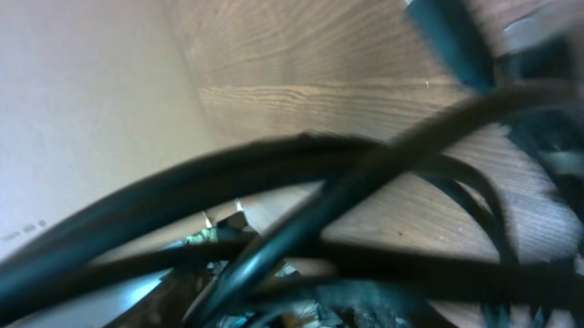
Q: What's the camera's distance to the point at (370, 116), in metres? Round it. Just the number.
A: 0.26
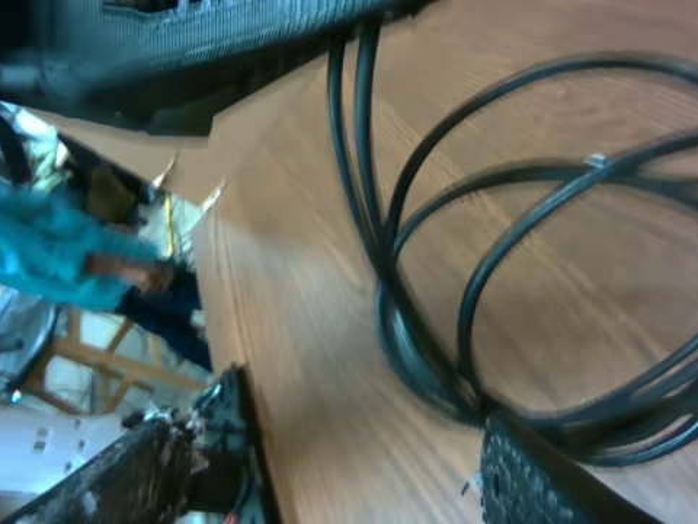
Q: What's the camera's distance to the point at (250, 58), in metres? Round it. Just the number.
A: 0.09
